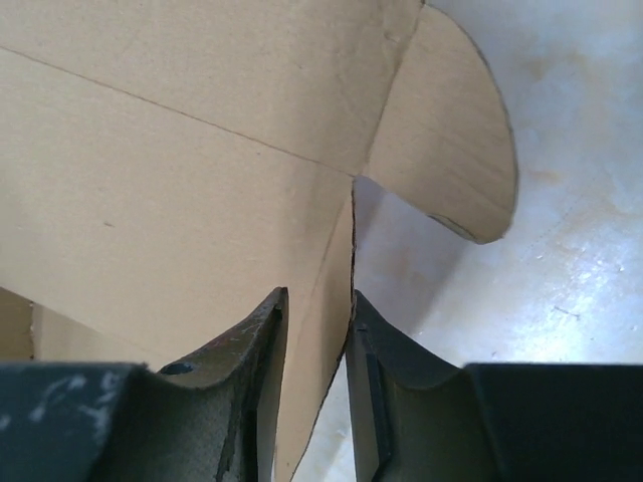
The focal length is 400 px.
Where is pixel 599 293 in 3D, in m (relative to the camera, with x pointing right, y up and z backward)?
(0.151, -0.027, -0.211)

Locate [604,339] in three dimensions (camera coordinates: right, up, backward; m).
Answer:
(0.157, -0.053, -0.215)

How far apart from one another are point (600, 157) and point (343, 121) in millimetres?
135

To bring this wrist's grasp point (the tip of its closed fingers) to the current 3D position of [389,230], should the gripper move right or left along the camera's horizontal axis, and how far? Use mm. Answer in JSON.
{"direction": "right", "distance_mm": 48}

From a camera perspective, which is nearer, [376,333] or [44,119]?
[376,333]

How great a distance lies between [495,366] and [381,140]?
0.204 metres

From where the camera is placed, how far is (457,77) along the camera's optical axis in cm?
21.1

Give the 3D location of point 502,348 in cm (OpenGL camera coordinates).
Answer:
(11.1, -6.4, -24.0)

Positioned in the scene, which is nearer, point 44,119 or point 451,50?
point 451,50

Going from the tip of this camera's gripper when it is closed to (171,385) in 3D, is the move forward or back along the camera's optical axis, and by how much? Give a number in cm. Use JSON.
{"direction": "back", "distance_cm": 10.8}

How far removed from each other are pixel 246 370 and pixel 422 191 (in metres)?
0.180

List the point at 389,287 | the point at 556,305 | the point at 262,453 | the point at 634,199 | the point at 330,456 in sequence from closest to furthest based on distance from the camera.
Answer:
1. the point at 262,453
2. the point at 634,199
3. the point at 556,305
4. the point at 389,287
5. the point at 330,456

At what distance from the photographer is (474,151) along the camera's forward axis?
21.5 centimetres

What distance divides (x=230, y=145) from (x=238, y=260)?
0.241 feet

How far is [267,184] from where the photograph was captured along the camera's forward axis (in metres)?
0.244

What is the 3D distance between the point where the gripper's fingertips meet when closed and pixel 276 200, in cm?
11.0

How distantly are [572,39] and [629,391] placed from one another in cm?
22.0

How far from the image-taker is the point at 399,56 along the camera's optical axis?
0.214 metres

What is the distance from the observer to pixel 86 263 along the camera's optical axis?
28.6 cm

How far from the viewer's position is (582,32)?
0.190 meters

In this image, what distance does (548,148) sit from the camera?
0.679 feet

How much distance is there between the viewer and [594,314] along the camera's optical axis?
21.5 cm

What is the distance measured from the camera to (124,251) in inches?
10.87

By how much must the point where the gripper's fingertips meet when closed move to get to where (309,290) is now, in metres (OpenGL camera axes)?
(-0.003, -0.009, -0.098)

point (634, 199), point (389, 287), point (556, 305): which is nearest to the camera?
point (634, 199)

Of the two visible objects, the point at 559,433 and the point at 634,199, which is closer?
the point at 559,433

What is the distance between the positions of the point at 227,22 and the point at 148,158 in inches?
3.91
